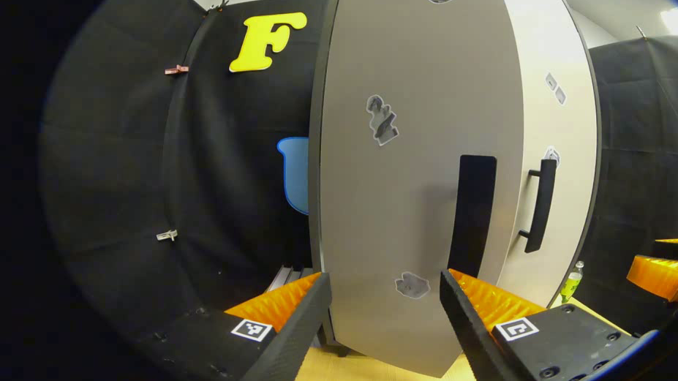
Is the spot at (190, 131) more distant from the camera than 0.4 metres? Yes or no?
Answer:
Yes.
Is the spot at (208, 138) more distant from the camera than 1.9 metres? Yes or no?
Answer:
No.
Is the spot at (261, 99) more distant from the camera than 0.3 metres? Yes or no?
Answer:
Yes.
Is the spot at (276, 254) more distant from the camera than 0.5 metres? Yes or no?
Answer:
Yes.
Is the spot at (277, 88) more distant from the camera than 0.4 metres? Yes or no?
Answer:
Yes.
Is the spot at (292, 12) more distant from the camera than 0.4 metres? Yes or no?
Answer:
Yes.
